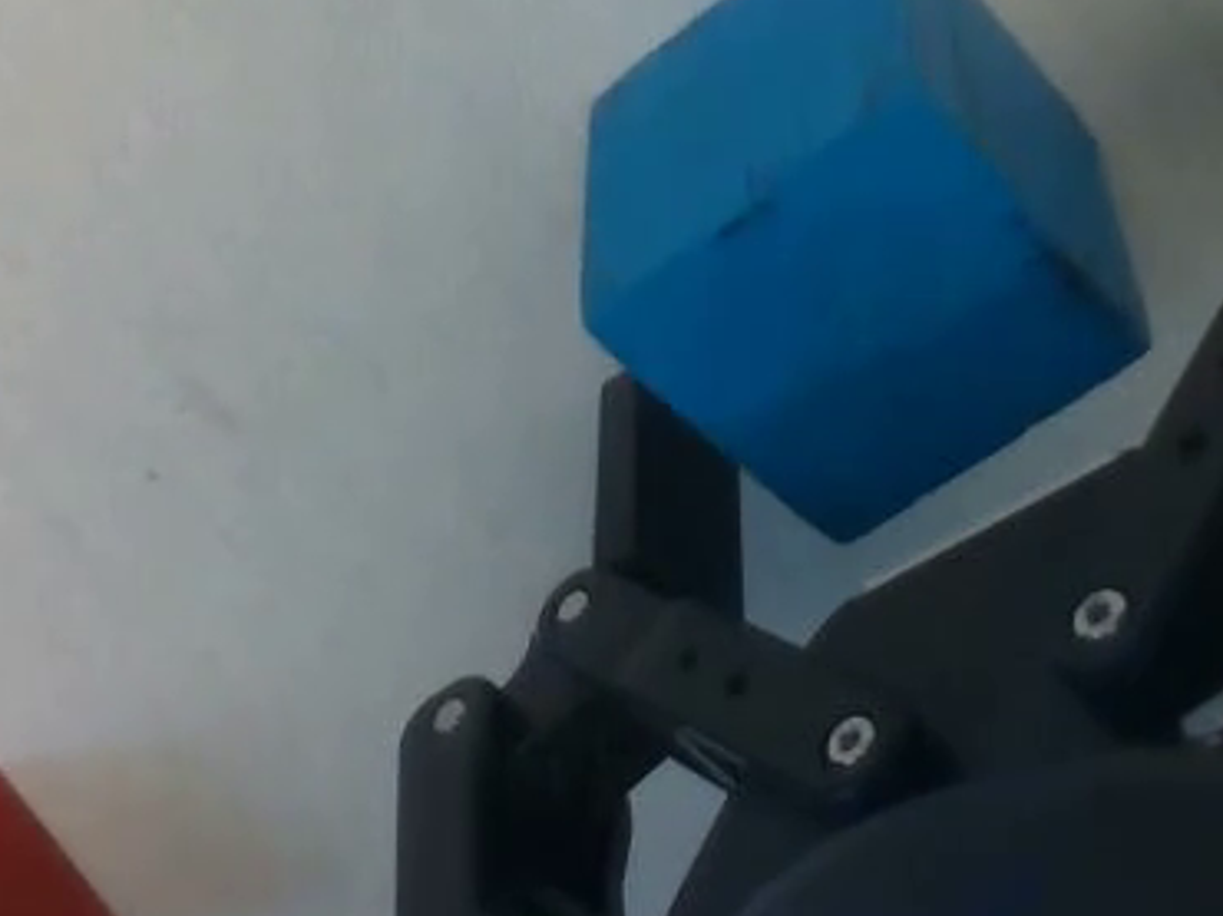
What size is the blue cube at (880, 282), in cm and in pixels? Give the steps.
Actual span ~ 6.9 cm
Edges: (682, 31), (1008, 444)
Span in pixels = sqrt((1008 - 682)**2 + (444 - 31)**2) = 526 px
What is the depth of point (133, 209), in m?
0.281
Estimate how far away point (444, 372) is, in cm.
30.2
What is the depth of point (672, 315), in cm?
23.4
